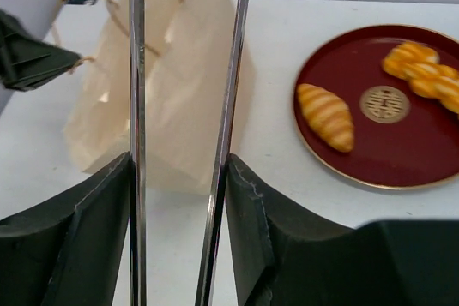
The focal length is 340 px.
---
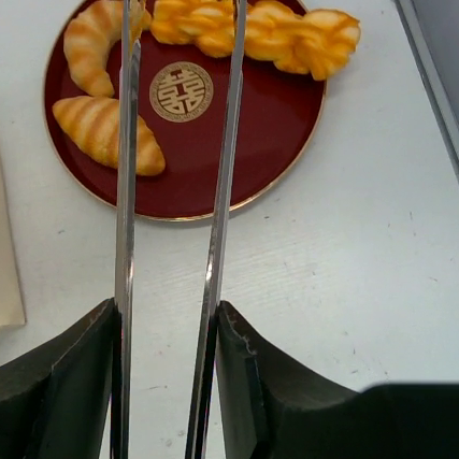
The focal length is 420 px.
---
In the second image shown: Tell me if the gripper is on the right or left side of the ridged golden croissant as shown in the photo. right
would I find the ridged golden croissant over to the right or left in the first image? right
